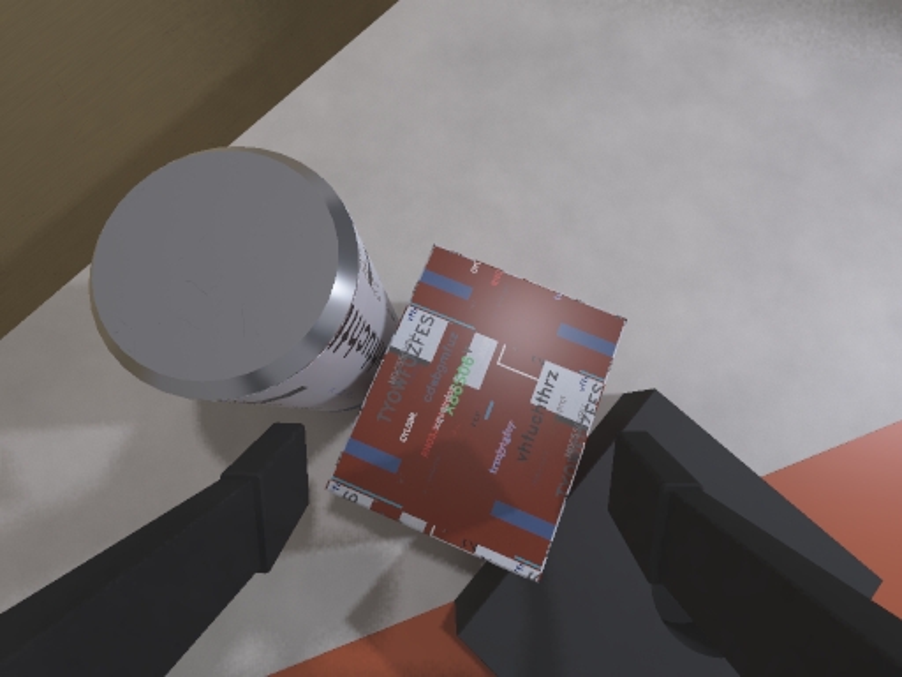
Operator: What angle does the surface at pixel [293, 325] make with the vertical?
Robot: 90 deg
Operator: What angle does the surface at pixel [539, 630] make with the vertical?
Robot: 90 deg
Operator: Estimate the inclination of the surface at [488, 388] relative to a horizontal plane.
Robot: 0 deg
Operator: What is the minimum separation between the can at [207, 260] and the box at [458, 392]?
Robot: 0.004 metres
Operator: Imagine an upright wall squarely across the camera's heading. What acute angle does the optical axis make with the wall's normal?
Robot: 79 deg
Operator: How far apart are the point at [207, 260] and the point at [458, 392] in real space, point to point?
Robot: 0.081 metres
